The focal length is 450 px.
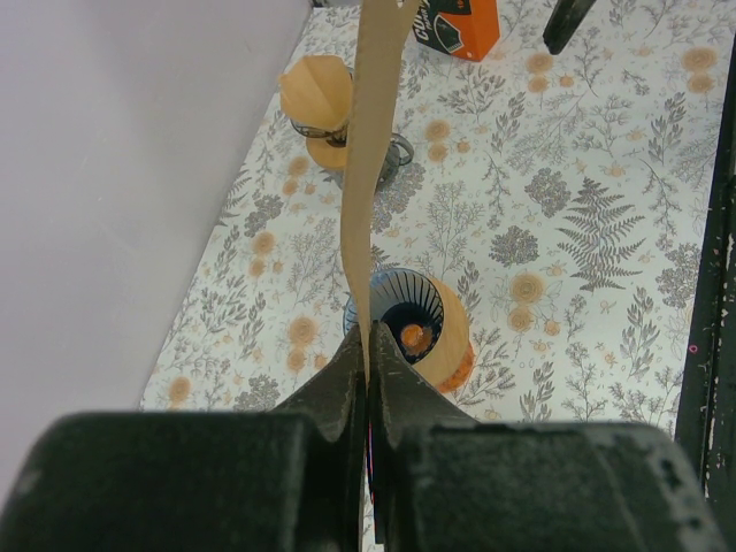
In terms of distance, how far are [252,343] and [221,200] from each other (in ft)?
0.912

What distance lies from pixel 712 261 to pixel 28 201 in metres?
0.795

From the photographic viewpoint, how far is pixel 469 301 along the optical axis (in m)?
0.585

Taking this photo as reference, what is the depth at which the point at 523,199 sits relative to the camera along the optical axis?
0.609 meters

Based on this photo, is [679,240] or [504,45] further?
[504,45]

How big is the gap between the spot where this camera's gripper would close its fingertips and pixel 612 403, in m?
0.448

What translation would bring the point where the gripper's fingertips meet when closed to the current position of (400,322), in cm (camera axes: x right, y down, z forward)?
(2.9, 2.8, 32.5)

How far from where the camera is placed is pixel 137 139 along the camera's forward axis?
633mm

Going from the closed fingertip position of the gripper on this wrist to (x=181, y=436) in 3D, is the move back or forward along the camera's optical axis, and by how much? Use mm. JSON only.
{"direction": "back", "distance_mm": 117}

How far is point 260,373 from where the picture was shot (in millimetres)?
652

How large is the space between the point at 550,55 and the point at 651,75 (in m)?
0.144

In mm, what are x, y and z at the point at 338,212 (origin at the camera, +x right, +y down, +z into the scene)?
(-56, -101, 700)

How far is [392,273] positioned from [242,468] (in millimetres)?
392

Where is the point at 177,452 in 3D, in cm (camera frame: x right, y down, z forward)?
(-1.4, 1.2, 3.2)

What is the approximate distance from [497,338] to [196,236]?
0.516 meters

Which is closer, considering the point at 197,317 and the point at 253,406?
the point at 253,406

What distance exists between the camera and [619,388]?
19.48 inches

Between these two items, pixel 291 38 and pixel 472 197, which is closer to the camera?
pixel 472 197

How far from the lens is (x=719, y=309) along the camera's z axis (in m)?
0.488

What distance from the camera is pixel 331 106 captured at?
538 millimetres

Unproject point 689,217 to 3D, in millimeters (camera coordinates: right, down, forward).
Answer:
(374, -71, 530)

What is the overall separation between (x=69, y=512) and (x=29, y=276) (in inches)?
25.41

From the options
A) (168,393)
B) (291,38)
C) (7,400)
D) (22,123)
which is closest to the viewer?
(22,123)

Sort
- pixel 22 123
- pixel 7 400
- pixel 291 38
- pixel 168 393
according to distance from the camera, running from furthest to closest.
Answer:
pixel 291 38 > pixel 168 393 > pixel 7 400 > pixel 22 123

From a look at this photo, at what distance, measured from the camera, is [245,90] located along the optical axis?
80.1 centimetres

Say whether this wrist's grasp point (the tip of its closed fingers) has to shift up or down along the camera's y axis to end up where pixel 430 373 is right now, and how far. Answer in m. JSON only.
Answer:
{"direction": "down", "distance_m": 0.068}

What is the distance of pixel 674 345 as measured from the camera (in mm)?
491
